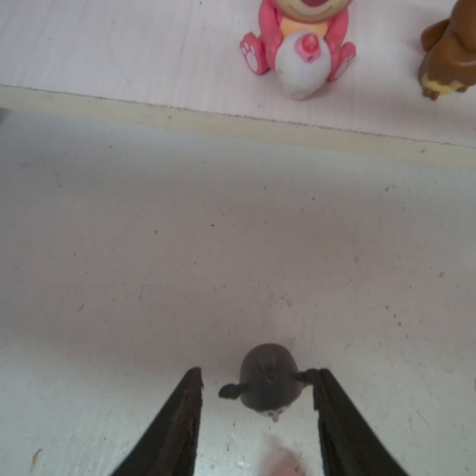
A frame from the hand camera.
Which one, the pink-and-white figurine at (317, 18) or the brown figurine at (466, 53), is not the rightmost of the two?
the pink-and-white figurine
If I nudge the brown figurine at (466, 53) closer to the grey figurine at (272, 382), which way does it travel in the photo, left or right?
left
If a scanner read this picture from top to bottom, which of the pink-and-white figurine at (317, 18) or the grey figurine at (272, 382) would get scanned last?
the grey figurine
